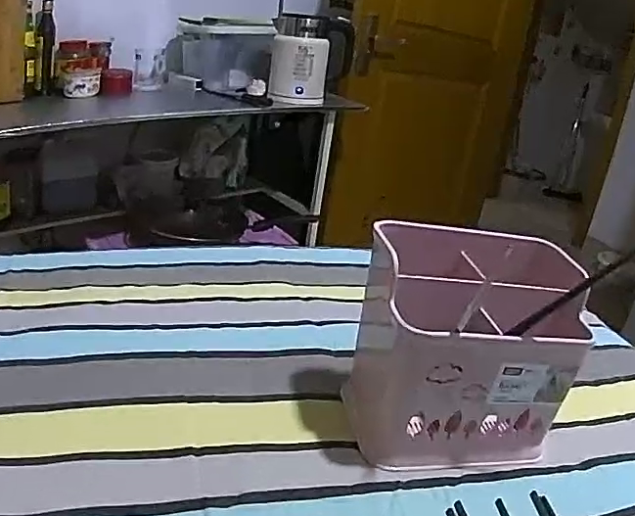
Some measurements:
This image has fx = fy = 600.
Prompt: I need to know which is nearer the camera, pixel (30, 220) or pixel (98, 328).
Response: pixel (98, 328)

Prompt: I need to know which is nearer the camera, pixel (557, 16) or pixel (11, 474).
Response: pixel (11, 474)

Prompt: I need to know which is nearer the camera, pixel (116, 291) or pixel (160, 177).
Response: pixel (116, 291)

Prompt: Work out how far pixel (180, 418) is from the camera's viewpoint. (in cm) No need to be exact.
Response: 40 cm

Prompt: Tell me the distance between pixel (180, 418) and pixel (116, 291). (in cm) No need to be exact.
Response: 21 cm

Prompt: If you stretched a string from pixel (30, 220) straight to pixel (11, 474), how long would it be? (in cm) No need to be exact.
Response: 131 cm

